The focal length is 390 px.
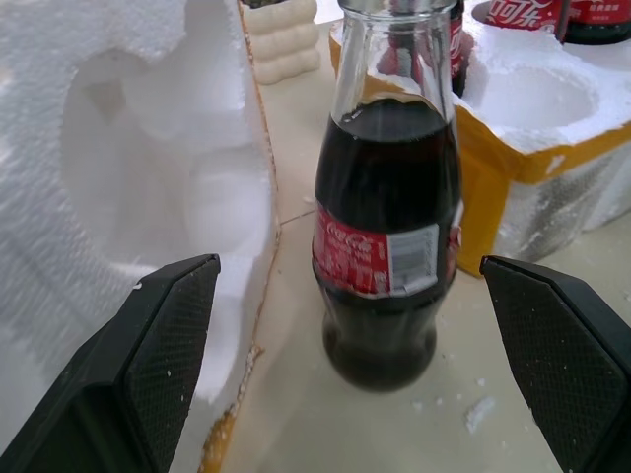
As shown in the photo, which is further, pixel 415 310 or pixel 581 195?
pixel 581 195

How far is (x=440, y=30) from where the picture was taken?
0.109 m

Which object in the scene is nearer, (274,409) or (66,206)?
(66,206)

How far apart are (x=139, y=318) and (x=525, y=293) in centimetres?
7.7

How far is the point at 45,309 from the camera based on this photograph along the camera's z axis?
0.077 m

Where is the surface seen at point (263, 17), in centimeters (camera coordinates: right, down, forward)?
(-5.5, -23.6, 41.2)

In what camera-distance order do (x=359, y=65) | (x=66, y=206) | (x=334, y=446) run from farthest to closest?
(x=334, y=446) → (x=359, y=65) → (x=66, y=206)

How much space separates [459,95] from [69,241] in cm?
23.0

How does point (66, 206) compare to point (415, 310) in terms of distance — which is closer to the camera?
point (66, 206)

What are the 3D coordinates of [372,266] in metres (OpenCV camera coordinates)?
(0.020, 0.010, 0.137)

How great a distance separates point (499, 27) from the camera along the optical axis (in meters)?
0.260

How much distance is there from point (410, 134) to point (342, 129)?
0.071 ft

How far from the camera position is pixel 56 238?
0.077 metres

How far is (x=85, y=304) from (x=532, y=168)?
170 millimetres

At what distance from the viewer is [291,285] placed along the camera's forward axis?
0.779ft

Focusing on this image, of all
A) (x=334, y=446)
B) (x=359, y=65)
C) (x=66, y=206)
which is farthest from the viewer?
(x=334, y=446)

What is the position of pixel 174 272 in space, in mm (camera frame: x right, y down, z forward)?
(-30, 7, 82)

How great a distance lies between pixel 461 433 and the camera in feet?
0.563

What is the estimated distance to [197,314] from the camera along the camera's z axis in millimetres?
86

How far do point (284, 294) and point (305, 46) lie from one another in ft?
1.088

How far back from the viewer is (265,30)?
42.0cm

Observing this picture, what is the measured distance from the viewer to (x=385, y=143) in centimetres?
11.8

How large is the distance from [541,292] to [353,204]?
0.064 m
